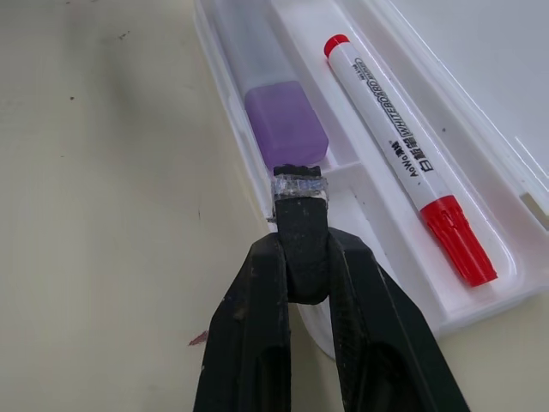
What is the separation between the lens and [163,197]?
14.3cm

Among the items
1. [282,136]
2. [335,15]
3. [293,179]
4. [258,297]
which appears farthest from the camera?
[335,15]

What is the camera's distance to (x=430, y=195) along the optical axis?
13.4cm

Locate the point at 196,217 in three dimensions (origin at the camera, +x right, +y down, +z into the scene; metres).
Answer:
(-0.030, 0.005, 0.139)

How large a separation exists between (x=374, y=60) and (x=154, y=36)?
12.3cm

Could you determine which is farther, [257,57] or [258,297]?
[257,57]

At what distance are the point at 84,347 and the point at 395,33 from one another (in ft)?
0.671

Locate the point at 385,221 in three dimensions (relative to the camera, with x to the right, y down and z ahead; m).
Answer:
(0.048, 0.006, 0.137)

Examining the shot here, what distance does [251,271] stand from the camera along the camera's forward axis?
0.240 ft

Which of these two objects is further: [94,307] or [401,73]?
[401,73]

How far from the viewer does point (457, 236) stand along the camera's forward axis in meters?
0.128

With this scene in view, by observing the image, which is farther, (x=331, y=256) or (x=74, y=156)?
(x=74, y=156)

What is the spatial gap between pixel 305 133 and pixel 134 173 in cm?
7.7

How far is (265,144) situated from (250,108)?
0.022 m

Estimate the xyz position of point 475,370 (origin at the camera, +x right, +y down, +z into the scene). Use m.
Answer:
(0.073, 0.058, 0.117)

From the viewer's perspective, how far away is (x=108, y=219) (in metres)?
0.137

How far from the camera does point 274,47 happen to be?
178 millimetres

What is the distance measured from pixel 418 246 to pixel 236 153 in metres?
0.087

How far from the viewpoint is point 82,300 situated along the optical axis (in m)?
0.122

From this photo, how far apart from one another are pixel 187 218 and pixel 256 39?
0.108 metres

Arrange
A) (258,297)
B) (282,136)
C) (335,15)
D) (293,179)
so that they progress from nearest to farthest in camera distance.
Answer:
(258,297), (293,179), (282,136), (335,15)

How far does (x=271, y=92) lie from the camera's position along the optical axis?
153mm

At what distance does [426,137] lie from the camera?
6.03 inches
